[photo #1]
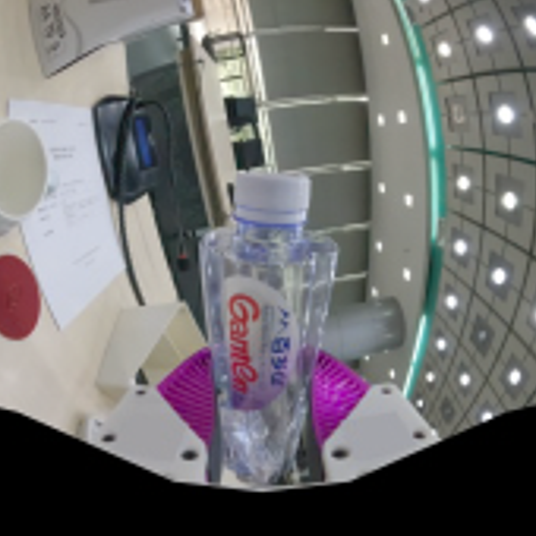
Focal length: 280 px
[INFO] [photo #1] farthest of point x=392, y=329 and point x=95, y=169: point x=392, y=329
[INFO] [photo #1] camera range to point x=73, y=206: 0.32 metres
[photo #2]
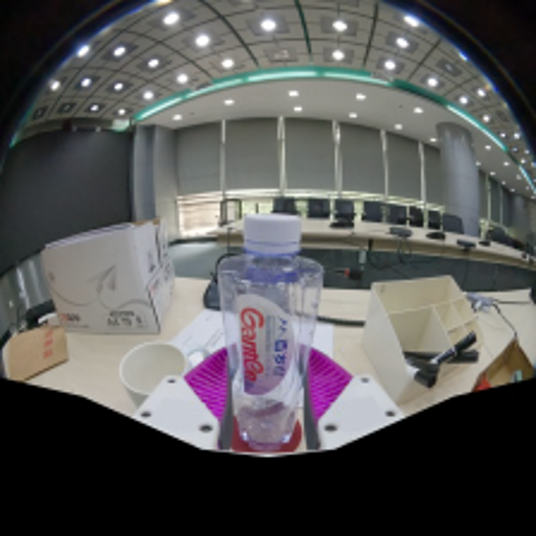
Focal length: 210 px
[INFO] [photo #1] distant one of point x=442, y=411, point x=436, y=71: point x=442, y=411
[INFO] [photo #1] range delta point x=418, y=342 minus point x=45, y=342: 3.71 metres
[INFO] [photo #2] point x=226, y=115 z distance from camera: 3.81 metres
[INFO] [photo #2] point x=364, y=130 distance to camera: 4.04 metres
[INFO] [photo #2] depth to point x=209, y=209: 4.89 metres
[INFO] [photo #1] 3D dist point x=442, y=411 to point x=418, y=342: 1.35 metres
